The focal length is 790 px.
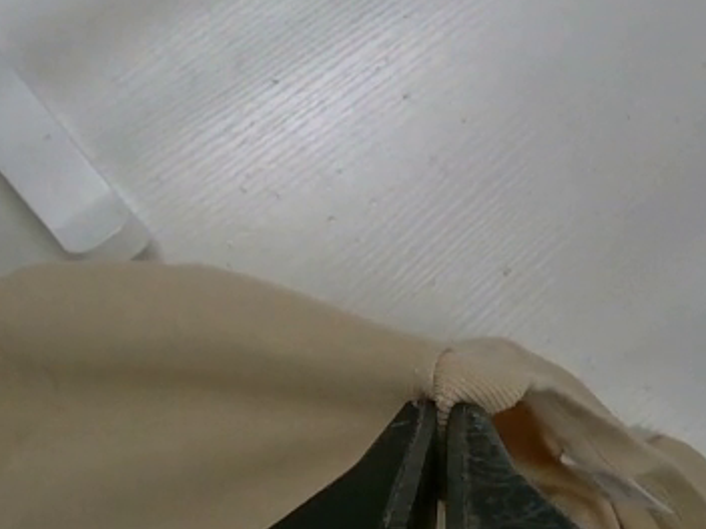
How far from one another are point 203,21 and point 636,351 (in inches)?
9.63

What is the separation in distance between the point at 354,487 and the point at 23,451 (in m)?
0.256

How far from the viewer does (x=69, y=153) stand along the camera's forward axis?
331mm

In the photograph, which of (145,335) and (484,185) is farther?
(484,185)

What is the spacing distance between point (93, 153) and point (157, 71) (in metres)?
0.044

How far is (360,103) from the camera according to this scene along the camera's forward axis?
1.180ft

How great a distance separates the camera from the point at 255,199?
35.2 centimetres

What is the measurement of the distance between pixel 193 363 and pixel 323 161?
10.5 centimetres

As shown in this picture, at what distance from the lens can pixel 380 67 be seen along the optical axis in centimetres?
36.2

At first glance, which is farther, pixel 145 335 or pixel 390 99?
pixel 390 99

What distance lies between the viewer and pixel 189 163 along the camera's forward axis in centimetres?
35.2

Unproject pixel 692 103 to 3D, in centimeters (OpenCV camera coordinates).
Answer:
(16.7, -8.0, 37.2)

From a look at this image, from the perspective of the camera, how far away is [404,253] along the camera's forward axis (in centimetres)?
35.5

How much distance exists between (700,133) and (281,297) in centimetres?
21.8

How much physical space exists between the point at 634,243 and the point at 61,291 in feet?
0.822

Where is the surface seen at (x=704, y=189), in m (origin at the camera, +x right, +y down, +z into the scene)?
(0.172, -0.038, 0.369)

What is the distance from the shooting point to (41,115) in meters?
0.332

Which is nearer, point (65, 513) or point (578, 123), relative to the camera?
point (65, 513)

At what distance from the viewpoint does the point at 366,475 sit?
0.338 ft

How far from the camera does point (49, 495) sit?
0.315 m

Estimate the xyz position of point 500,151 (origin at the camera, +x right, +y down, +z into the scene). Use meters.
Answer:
(0.069, -0.052, 0.363)
